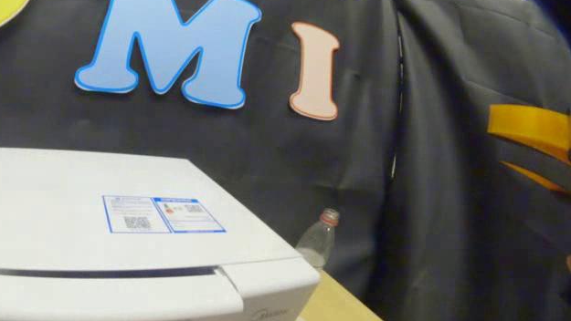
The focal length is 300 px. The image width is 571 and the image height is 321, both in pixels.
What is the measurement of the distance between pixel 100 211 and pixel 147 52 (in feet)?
1.400

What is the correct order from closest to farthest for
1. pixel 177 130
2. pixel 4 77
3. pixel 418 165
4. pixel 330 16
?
1. pixel 4 77
2. pixel 177 130
3. pixel 330 16
4. pixel 418 165

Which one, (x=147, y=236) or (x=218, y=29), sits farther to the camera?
(x=218, y=29)

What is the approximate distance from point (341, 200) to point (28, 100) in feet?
2.744

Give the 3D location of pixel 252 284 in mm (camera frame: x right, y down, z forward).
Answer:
(-15, 81, 155)

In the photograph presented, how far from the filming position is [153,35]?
0.477 metres

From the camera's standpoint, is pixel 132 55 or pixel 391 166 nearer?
pixel 132 55

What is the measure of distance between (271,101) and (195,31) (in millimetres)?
253

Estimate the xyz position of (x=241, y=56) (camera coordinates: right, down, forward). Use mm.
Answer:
(-79, -266, 615)

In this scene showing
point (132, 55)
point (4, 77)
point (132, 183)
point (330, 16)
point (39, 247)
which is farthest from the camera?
point (330, 16)

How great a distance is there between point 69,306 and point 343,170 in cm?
83.7

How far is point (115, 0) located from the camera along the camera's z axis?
0.411 m

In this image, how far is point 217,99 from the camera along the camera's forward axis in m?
0.590

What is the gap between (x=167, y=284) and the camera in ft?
0.421

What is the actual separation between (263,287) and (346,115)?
775 mm

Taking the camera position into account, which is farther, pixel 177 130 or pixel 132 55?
pixel 177 130

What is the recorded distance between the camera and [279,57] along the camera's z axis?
689 millimetres

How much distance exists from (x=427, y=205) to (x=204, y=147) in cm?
74.8

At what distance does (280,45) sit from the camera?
27.02 inches

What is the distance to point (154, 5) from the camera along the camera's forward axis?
18.29 inches

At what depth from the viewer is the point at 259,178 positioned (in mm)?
691

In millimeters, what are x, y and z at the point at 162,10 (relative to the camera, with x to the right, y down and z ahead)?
(-205, -353, 477)

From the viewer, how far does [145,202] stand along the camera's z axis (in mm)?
211
